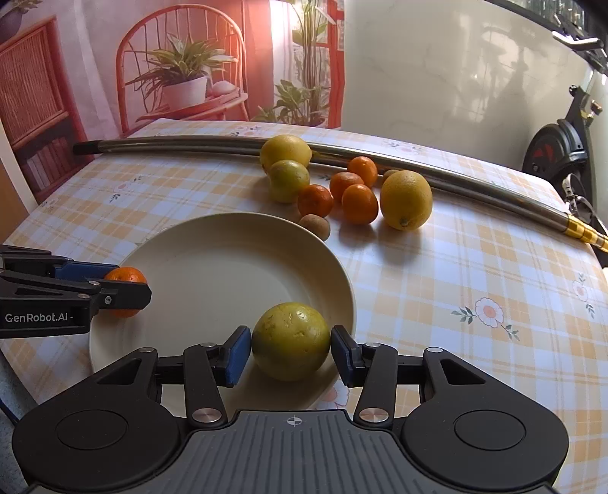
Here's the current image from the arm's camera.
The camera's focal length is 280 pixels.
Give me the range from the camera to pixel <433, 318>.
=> 20.3 cm
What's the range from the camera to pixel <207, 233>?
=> 25.2 cm
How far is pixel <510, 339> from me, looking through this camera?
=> 18.0 cm
